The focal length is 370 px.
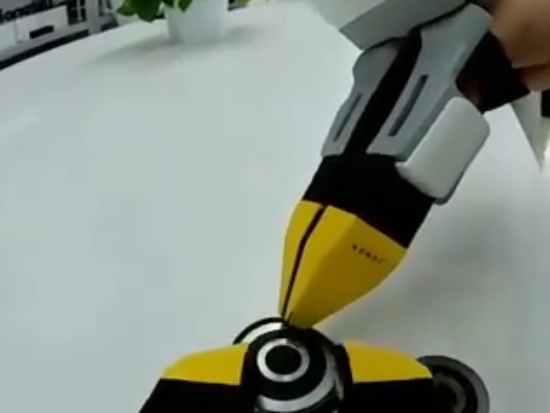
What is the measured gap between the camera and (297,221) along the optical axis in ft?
0.480

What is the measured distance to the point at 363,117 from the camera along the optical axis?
147 mm

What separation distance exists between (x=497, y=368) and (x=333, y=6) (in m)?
0.179

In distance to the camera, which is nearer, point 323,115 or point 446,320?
point 446,320

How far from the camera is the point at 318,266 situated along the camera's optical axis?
119 millimetres

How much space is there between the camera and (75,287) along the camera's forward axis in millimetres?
185

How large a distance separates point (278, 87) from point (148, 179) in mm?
229

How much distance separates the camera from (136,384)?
0.139 meters

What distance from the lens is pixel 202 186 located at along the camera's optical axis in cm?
26.2

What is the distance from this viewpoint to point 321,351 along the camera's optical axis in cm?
12.6

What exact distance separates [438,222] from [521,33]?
0.425ft

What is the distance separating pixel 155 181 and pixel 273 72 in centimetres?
29.7

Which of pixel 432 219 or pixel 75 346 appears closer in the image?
pixel 75 346

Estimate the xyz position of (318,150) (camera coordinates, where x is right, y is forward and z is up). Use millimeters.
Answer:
(36, 300, 47)

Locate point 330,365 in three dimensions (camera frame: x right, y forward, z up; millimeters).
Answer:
(19, 121, -57)

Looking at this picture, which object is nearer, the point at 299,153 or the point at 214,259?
the point at 214,259

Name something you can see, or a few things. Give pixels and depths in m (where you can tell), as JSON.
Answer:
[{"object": "small metal wheel", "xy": [290, 377], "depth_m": 0.118}, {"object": "black rubber ring", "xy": [255, 335]}]

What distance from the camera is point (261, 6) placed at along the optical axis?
54.61 inches
